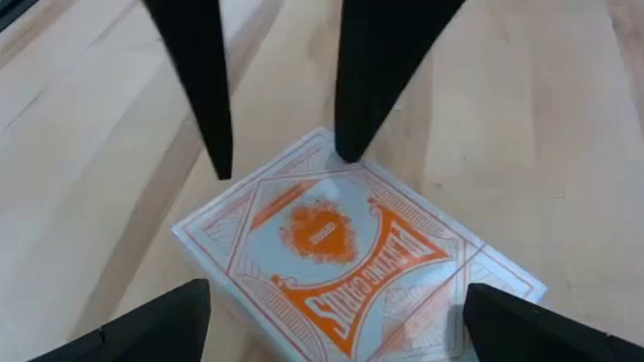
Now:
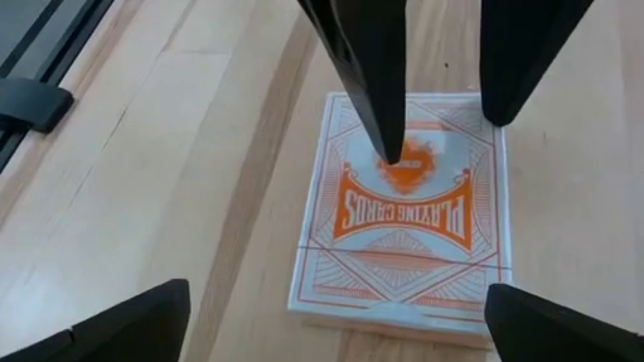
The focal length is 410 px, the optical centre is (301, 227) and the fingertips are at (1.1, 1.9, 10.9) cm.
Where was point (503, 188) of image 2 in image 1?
[420, 199]
